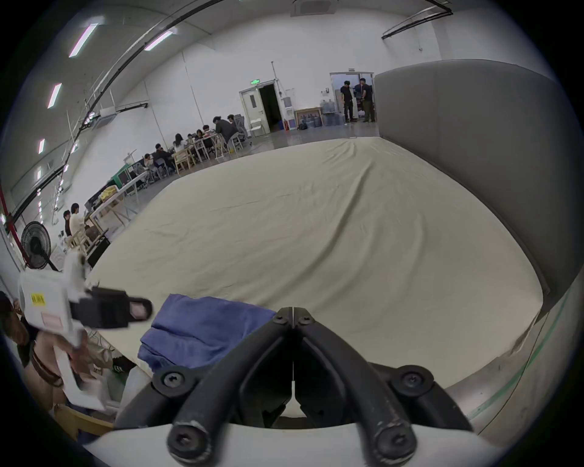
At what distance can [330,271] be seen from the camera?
333 millimetres

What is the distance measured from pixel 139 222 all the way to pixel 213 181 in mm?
592

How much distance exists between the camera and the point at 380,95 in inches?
33.32

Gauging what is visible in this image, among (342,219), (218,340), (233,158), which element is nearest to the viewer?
(218,340)

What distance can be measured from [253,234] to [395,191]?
0.475 m

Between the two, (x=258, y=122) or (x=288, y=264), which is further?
(x=258, y=122)

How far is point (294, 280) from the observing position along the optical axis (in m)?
0.333

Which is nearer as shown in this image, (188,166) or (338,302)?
(338,302)

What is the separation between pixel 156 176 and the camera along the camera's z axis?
5.248 m

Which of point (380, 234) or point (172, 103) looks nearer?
point (380, 234)

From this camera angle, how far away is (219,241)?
486mm

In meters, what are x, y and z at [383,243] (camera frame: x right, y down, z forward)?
(0.203, 0.023, 0.352)

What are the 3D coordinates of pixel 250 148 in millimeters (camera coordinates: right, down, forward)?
(-1192, -2458, 4531)

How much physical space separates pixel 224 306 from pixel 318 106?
7247mm

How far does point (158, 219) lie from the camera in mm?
765

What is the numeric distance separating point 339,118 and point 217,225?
6.333 meters

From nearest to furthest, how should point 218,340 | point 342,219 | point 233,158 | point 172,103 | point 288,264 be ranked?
point 218,340 < point 288,264 < point 342,219 < point 233,158 < point 172,103

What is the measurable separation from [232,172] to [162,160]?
552.7cm

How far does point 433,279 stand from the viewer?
25.2 cm

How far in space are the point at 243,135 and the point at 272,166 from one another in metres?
4.711

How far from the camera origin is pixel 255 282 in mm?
348

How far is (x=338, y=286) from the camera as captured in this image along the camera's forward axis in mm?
302

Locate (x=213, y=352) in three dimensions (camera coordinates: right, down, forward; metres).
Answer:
(-0.138, 0.207, 0.235)
